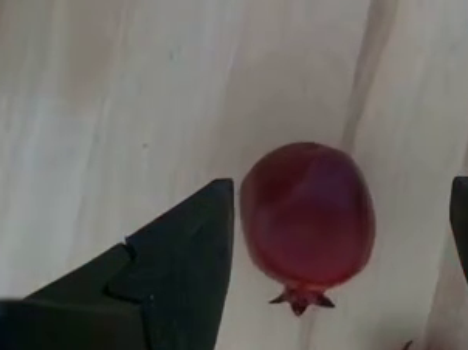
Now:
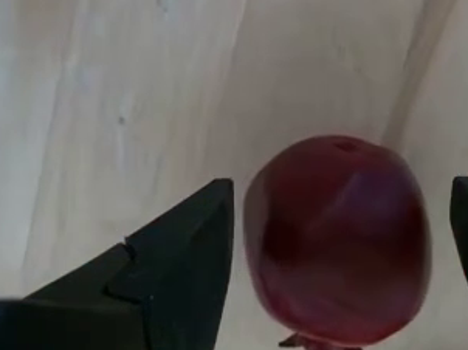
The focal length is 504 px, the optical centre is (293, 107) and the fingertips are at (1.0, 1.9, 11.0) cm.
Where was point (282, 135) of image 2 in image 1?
[265, 147]
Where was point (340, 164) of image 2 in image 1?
[304, 157]
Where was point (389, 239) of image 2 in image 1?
[342, 205]
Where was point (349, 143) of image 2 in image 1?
[312, 145]
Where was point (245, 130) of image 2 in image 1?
[237, 146]
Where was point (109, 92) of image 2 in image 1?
[135, 125]
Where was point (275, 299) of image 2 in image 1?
[264, 256]
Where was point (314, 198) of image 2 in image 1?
[287, 180]
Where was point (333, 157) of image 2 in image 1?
[300, 153]
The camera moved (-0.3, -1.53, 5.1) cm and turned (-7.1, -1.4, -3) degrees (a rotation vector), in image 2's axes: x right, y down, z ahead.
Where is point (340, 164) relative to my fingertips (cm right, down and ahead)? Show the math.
Same point in image 1: (304, 157)
Lens distortion: small
With the camera's turn undone = (304, 157) rotated by (7.1, 1.4, 3) degrees = (315, 95)
Shift in y = 95 - 164 = -69 px
Pixels from centre = 95 - 107 = -12 px
Depth = (focal length * move down - pixels from centre * move ahead) / shift = (504 * (-1.53) - (-12) * 5.1) / (-69) = (-771.12 - (-61.2)) / (-69) = -709.92 / (-69) = 10.3 cm
Right of the camera = (x - centre x) * depth / focal length = (340 - 293) * 10.3 / 504 = 1.0 cm
Down from the camera = (y - centre y) * depth / focal length = (164 - 107) * 10.3 / 504 = 1.2 cm
Offset = (right, down, depth) - fingertips = (1.0, 1.2, 10.3) - (1.0, 1.9, 11.0) = (0.0, -0.7, -0.7) cm
Between the fingers? yes
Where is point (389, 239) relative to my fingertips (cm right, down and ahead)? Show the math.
Same point in image 1: (342, 205)
Lens distortion: small
With the camera's turn undone = (342, 205) rotated by (7.1, 1.4, 3) degrees = (350, 144)
Shift in y = 144 - 239 = -95 px
Pixels from centre = 144 - 107 = 37 px
Depth = (focal length * move down - pixels from centre * move ahead) / shift = (504 * (-1.53) - 37 * 5.1) / (-95) = (-771.12 - 188.7) / (-95) = -959.82 / (-95) = 10.1 cm
Right of the camera = (x - centre x) * depth / focal length = (389 - 293) * 10.1 / 504 = 1.9 cm
Down from the camera = (y - centre y) * depth / focal length = (239 - 107) * 10.1 / 504 = 2.6 cm
Offset = (right, down, depth) - fingertips = (1.9, 2.6, 10.1) - (1.0, 1.9, 11.0) = (0.9, 0.7, -0.9) cm
Between the fingers? yes
